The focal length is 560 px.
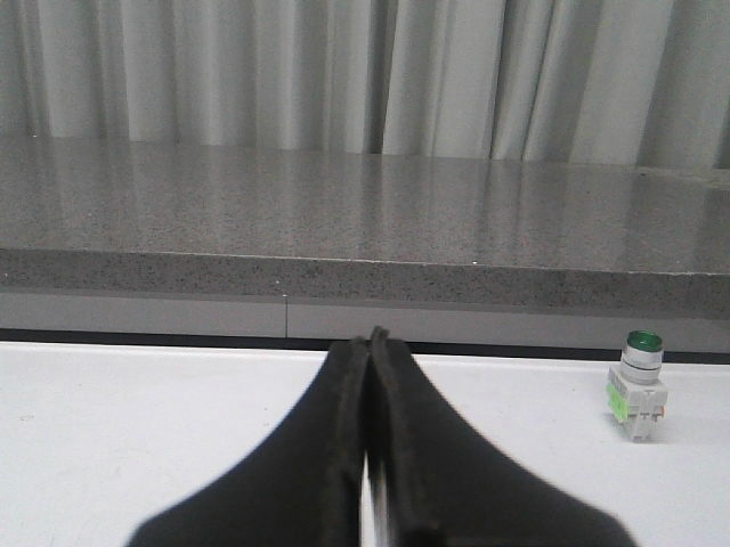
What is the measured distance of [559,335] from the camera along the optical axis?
545mm

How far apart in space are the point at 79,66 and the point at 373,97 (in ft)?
1.837

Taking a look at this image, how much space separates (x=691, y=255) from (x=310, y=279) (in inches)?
14.81

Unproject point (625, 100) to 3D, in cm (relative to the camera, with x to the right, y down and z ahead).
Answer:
(50.6, -28.8, 109.9)

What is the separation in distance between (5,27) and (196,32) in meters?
0.358

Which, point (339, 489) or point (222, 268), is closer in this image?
point (339, 489)

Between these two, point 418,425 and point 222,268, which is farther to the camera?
point 222,268

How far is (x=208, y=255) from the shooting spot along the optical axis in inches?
20.13

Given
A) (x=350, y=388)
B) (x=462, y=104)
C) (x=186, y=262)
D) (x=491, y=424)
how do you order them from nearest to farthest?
(x=350, y=388) < (x=491, y=424) < (x=186, y=262) < (x=462, y=104)

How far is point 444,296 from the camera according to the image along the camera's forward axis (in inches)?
20.63

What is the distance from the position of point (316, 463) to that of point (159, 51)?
3.714 ft

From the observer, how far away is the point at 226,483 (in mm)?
68

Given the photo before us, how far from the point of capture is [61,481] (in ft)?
1.214

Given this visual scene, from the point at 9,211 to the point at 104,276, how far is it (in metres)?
0.190

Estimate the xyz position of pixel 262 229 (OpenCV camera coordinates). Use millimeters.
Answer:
(-109, -20, 593)

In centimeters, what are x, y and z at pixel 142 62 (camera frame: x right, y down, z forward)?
(-41.9, -34.8, 105.4)

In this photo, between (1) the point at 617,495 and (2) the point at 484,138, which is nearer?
(1) the point at 617,495

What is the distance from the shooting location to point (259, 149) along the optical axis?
1097mm

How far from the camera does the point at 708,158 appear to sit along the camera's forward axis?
1.140 metres

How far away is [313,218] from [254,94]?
21.77 inches

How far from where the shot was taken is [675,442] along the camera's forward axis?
43.0cm

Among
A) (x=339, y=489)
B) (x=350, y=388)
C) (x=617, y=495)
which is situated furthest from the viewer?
(x=617, y=495)

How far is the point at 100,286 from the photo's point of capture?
521mm
